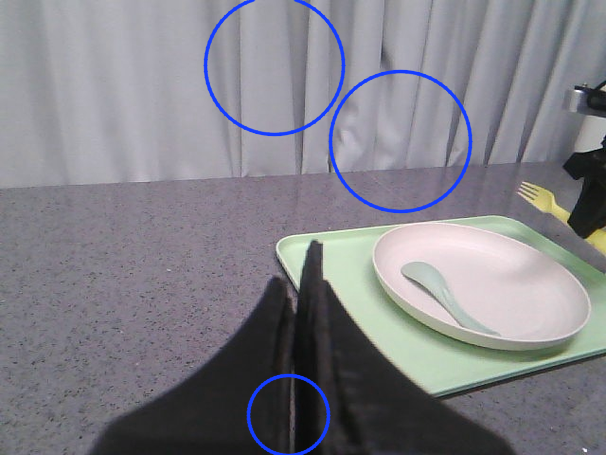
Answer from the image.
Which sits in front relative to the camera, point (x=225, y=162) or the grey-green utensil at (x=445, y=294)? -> The grey-green utensil at (x=445, y=294) is the nearer one.
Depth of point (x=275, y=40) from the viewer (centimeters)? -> Looks like 69.7 cm.
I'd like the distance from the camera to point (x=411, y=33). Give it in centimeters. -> Close to 77.6 cm.
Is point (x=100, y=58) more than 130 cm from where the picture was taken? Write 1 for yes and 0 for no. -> 0
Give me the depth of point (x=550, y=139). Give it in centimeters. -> Around 100.1 cm.
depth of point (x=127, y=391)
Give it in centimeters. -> That's 36.1 cm.
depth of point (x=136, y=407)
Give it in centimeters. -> Around 33.1 cm.
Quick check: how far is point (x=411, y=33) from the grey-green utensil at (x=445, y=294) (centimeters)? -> Around 47.5 cm, point to point.
